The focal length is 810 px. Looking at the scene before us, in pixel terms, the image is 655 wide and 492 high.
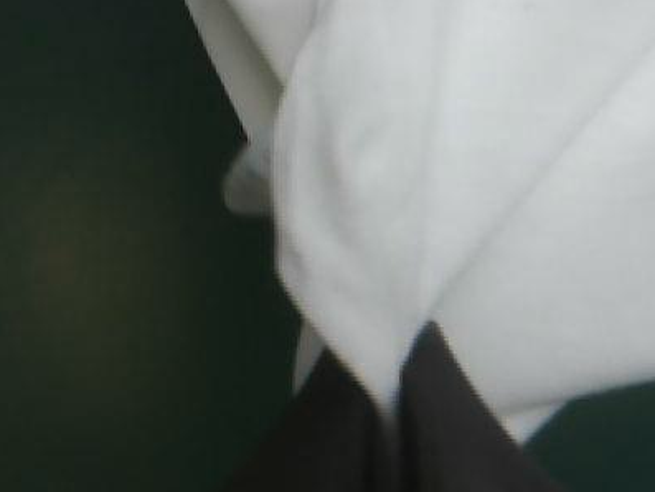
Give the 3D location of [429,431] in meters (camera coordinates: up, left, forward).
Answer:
(-0.019, -0.011, 0.087)

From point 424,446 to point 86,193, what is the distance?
140 mm

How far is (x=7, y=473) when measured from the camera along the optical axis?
0.722 ft

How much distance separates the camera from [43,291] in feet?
0.684

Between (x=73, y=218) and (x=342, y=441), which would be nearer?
(x=342, y=441)

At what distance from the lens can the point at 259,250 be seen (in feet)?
0.657

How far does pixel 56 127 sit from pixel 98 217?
0.077ft

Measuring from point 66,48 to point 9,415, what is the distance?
9.3 cm

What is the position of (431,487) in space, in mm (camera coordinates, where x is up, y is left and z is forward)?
(-22, -10, 77)

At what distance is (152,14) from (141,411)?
0.322ft

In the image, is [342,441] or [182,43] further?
[182,43]

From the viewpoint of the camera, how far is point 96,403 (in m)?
0.214

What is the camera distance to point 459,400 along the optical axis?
93 mm

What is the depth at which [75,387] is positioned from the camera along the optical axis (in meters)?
0.214

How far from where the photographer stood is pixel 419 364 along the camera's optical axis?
102 millimetres

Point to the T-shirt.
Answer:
[523, 106]

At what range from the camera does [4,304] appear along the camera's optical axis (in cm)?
21.0
